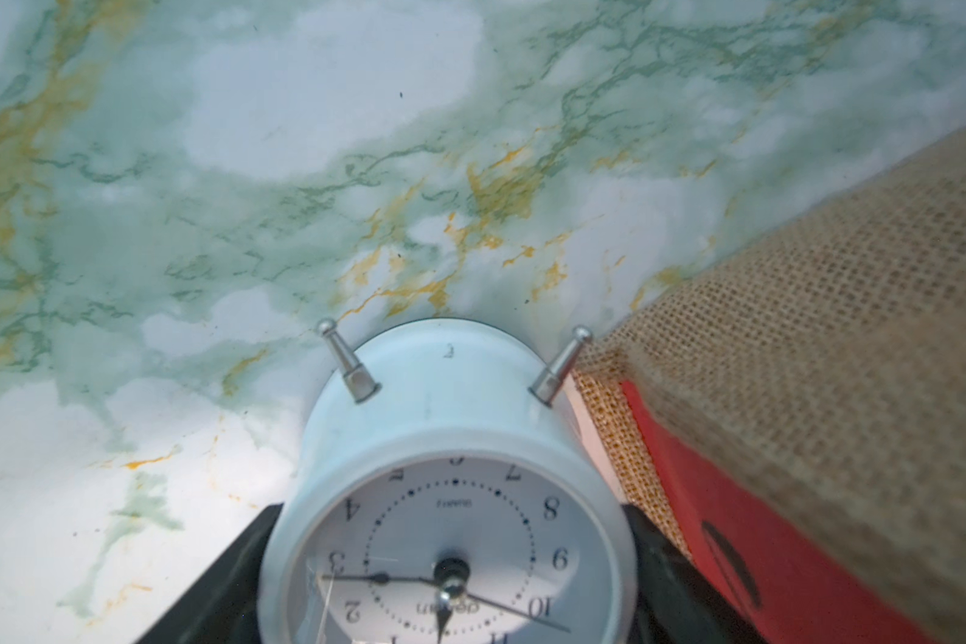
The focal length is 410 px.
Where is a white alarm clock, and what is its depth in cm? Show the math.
Position in the image: (450, 560)
Edge pixels: (288, 501), (617, 501)
Size in pixels = 617 - 288 = 329 px
Physical size ≈ 6.5 cm
Distance from the camera = focal length * physical size / size in pixels = 410 * 6.5 / 329 = 8.1 cm
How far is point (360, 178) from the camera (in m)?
0.116
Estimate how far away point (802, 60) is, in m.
0.123
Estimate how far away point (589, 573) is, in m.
0.087
